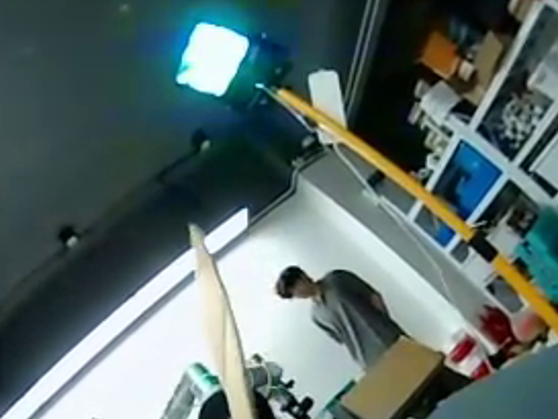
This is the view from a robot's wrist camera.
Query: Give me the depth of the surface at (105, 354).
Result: I'd estimate 3.20 m.
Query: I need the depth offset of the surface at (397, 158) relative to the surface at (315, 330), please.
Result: Roughly 0.55 m.
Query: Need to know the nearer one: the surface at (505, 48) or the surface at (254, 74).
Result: The surface at (254, 74) is closer.
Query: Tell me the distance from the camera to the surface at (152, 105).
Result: 3.13 m, roughly.
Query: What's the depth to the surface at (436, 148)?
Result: I'd say 3.16 m.
